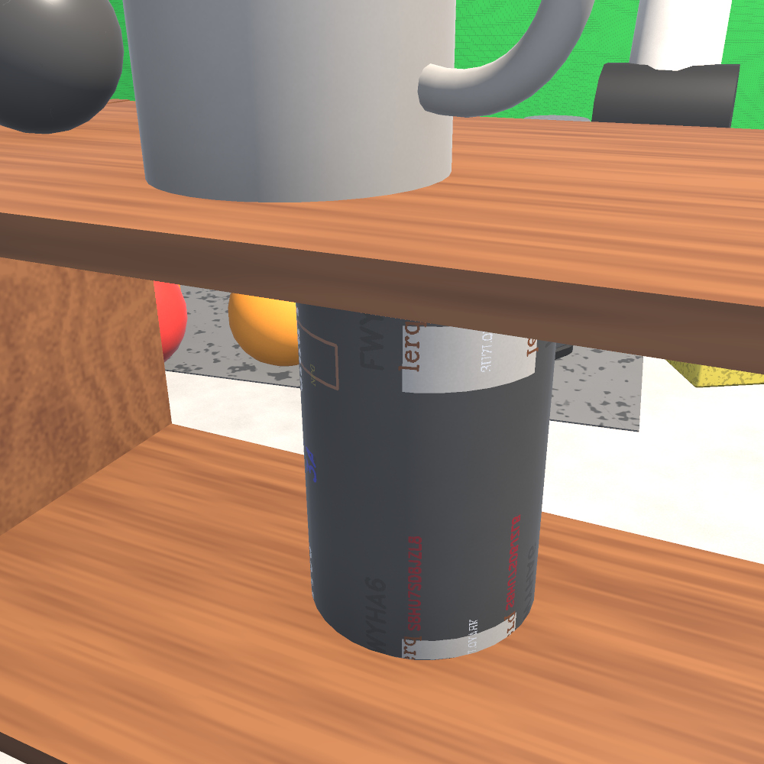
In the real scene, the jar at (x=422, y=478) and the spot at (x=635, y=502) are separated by 182 mm, point to point.
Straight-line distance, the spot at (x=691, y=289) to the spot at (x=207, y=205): 100 mm.
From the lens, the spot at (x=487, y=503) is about 252 mm away.
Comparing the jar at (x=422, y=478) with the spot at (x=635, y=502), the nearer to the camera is the jar at (x=422, y=478).
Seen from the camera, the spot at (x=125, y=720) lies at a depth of 258 mm.
